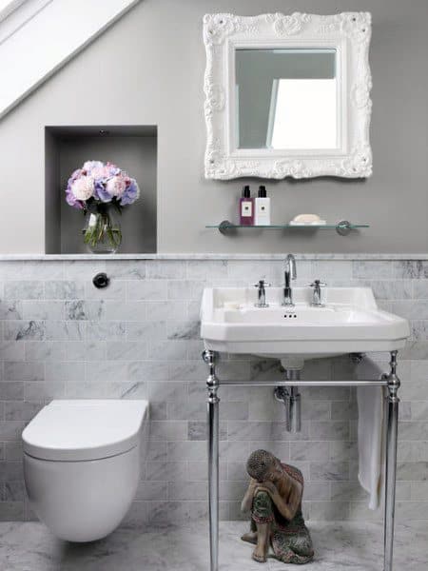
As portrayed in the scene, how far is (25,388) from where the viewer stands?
2094 mm

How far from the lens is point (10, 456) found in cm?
211

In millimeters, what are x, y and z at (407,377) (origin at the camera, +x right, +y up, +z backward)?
(788, -374, -2109)

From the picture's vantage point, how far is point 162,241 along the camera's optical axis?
2125 millimetres

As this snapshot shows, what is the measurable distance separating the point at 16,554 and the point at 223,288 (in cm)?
122

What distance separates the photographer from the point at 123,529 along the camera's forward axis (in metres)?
2.06

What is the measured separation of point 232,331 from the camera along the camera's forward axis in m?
1.53

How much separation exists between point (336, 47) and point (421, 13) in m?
0.37

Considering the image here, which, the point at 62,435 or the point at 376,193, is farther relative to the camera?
the point at 376,193

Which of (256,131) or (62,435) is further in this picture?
(256,131)

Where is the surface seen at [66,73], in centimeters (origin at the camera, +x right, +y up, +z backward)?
(-60, 86, -210)

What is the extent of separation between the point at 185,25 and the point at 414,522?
222 centimetres

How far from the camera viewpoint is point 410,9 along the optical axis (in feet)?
6.86

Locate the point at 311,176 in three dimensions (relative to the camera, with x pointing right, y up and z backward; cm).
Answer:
(39, 44, -209)

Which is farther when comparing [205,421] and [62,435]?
[205,421]

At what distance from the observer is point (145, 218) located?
2336 millimetres

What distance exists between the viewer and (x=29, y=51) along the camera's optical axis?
2053 millimetres

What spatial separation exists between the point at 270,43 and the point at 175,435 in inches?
63.9

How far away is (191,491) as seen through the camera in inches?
83.6

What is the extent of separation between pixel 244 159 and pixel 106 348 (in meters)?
0.95

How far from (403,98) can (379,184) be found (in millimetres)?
357
